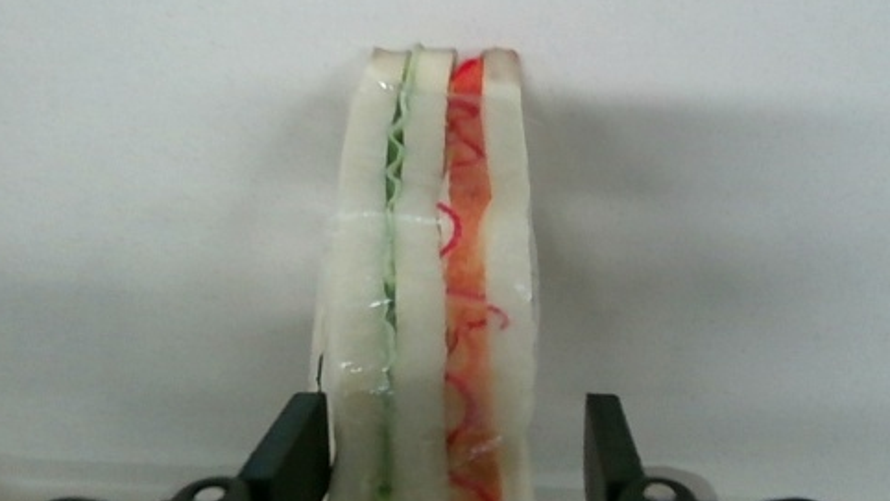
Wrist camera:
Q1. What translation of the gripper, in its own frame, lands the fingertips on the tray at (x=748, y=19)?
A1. 8.6 cm right, 9.6 cm up, 7.6 cm forward.

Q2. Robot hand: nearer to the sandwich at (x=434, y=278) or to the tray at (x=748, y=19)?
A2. The sandwich.

